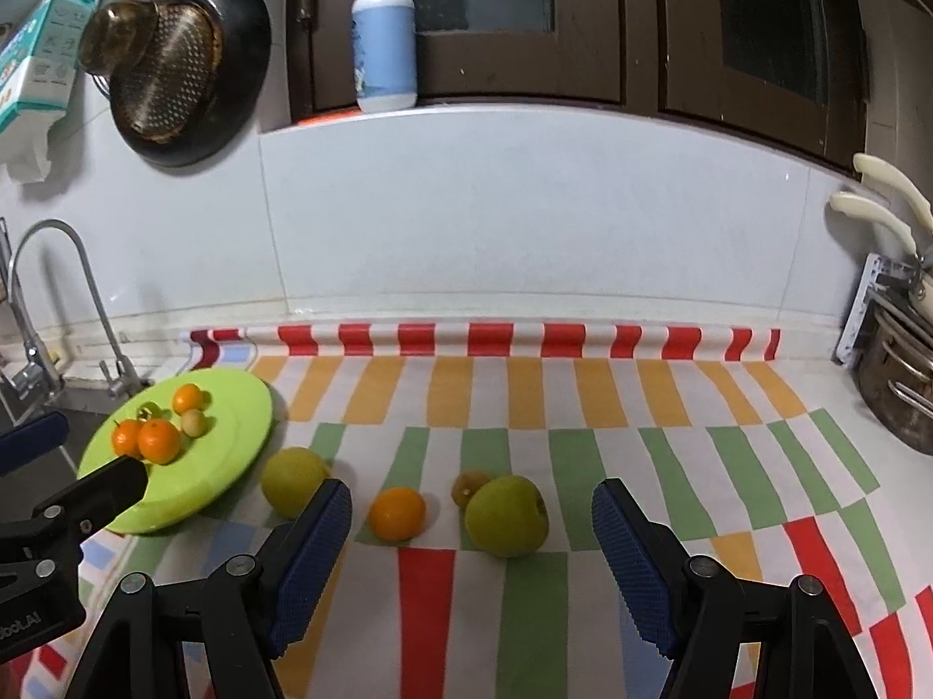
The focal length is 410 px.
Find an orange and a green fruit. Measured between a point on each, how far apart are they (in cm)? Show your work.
Orange: pixel (397, 512), depth: about 23.3 cm
Green fruit: pixel (507, 521), depth: about 21.1 cm
Offset in the image plane: about 6.4 cm
Depth offset = 23.3 - 21.1 = 2.2 cm
Distance = sqrt(offset in the image plane^2 + depth offset^2) = sqrt(6.4^2 + 2.2^2) = 6.8 cm
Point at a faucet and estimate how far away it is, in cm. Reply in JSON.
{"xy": [126, 384], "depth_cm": 36.5}
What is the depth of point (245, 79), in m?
0.262
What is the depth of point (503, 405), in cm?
35.6
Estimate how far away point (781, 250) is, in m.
0.352
